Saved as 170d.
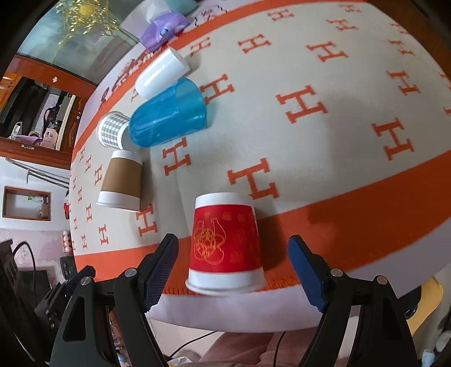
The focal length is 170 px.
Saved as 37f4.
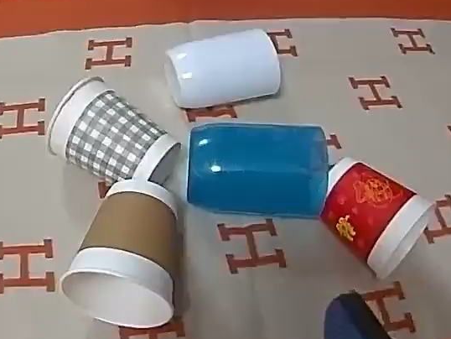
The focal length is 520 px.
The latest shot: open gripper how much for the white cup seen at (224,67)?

~6.2 cm

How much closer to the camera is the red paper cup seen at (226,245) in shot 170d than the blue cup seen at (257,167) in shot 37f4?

25.2 cm

